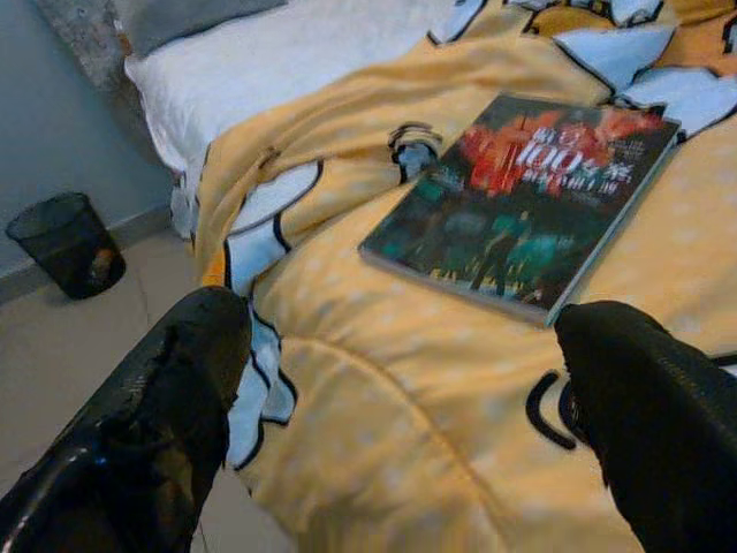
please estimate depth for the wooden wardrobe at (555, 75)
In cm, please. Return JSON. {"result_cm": null}
Distance of the book at (524, 196) from the lens? In cm, please. Return JSON. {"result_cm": 31.1}
distance camera point (614, 452)
In cm, please. Return JSON. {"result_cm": 8.2}
